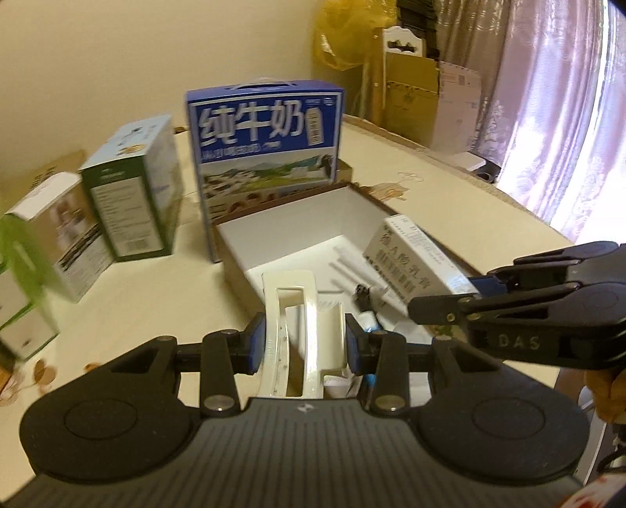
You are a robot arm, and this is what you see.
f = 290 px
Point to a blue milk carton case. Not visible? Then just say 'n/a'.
(266, 137)
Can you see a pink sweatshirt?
No
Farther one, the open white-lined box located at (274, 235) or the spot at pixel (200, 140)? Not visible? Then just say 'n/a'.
The open white-lined box located at (274, 235)
